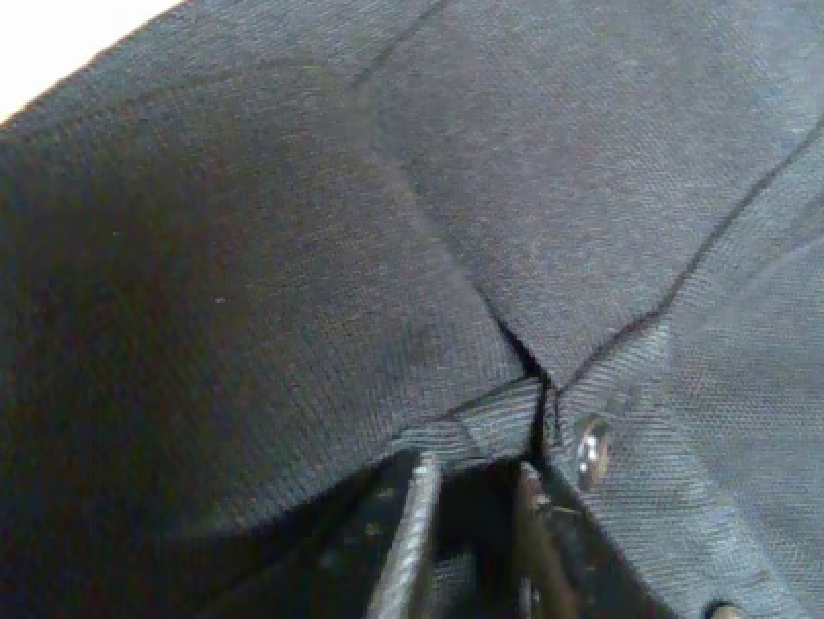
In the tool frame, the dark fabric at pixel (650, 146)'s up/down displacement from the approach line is 1.4 inches up.
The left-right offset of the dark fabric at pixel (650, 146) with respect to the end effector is 1.3 inches to the right.
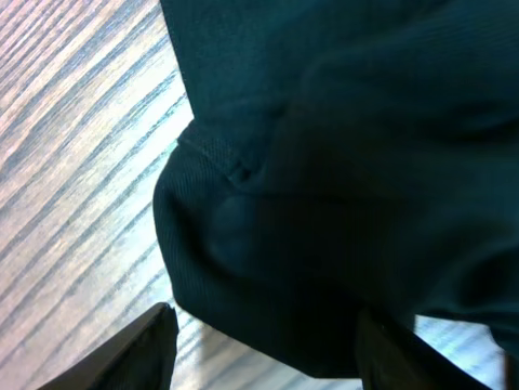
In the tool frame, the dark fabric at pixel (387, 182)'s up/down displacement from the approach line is 1.2 inches up.
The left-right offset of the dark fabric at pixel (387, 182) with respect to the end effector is 1.4 inches to the right.
